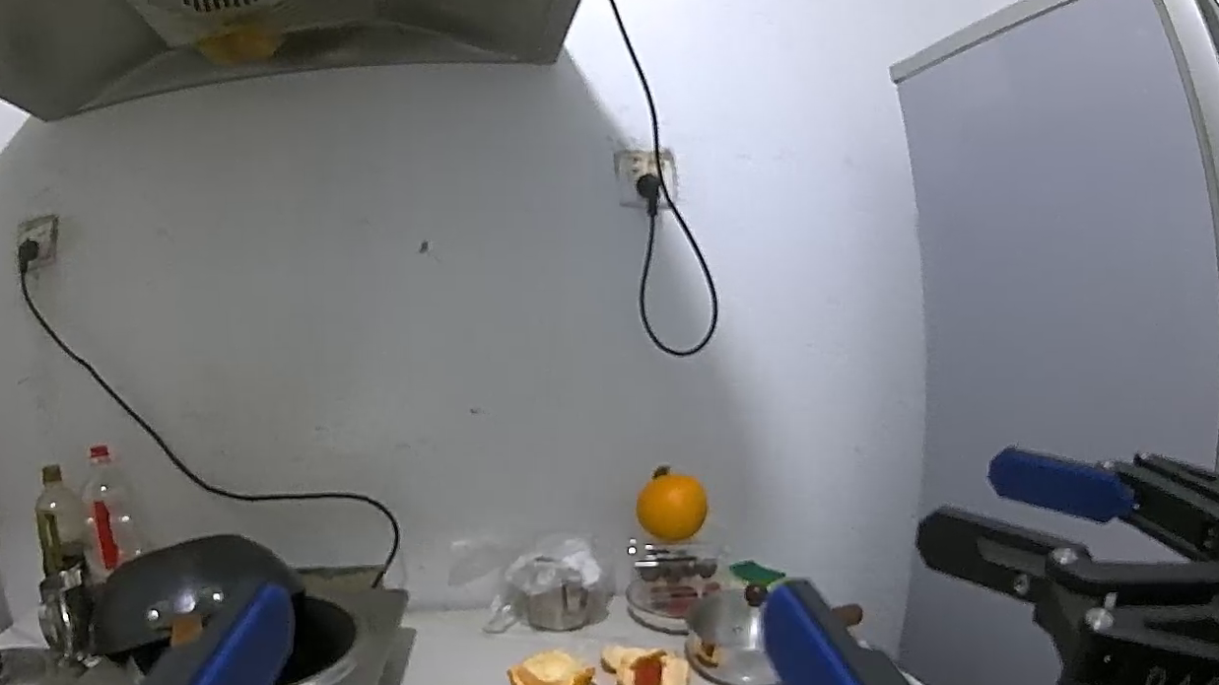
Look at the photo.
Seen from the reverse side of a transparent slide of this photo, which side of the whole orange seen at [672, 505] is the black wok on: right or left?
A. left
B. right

B

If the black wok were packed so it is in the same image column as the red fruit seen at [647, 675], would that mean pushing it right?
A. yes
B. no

A

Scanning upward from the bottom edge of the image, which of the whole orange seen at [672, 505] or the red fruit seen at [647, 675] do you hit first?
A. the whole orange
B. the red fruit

B

